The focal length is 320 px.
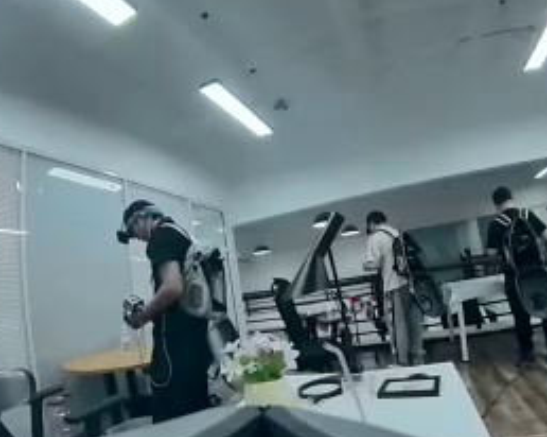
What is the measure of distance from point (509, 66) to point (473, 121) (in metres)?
1.002

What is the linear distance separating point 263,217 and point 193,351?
366.0 cm

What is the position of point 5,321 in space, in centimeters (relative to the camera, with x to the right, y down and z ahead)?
(-188.0, 66.9, 177.7)

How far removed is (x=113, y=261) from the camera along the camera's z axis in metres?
2.820

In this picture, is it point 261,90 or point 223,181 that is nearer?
point 261,90

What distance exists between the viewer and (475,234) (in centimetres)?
458.4

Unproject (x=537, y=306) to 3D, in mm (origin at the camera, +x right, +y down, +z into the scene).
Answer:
(2276, 698, 2227)

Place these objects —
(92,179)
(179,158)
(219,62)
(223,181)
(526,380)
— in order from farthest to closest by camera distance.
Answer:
(223,181) > (179,158) > (219,62) > (92,179) > (526,380)

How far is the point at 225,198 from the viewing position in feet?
16.626

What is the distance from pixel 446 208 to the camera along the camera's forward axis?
4794 millimetres

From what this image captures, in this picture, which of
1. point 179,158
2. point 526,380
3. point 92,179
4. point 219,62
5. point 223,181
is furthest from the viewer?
point 223,181

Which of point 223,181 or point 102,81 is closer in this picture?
point 102,81

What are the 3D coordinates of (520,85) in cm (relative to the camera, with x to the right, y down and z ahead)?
(337.7, -191.5, 369.8)

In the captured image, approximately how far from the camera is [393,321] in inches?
114.23

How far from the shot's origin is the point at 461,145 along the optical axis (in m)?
4.002

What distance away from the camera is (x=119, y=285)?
2794mm

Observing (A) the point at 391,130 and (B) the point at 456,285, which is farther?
(A) the point at 391,130

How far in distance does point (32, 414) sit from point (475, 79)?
567.5 centimetres

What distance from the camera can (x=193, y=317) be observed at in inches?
53.78

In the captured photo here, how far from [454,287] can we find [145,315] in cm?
285.9

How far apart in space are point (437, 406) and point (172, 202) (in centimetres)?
373.8

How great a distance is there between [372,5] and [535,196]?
3.747m

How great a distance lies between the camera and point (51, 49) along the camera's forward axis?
258.2 cm
